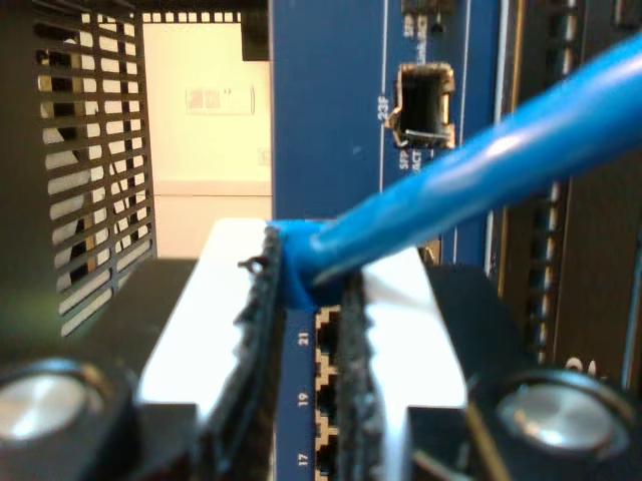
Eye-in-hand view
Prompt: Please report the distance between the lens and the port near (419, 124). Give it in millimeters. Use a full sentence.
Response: The z-distance from the camera to the port near (419, 124) is 125 millimeters.

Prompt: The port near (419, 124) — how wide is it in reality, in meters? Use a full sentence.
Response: The span of the port near (419, 124) from edge to edge is 0.011 meters.

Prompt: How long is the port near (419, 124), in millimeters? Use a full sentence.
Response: Physically, the port near (419, 124) is about 16 millimeters in length.

